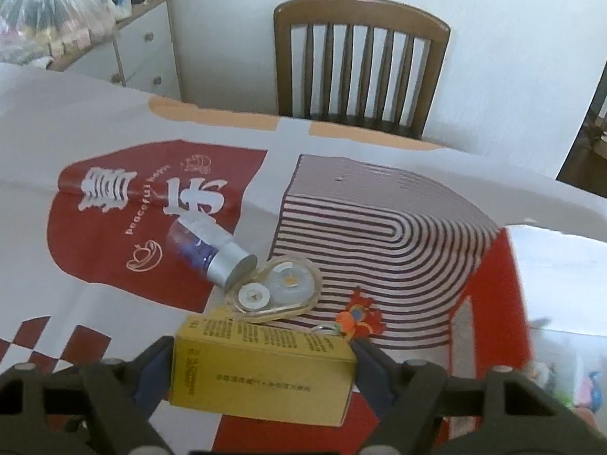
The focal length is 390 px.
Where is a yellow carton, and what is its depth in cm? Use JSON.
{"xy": [231, 367], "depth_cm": 12.4}
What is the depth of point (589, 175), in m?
1.626
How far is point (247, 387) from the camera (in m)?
0.126
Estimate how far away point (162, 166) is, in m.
0.403
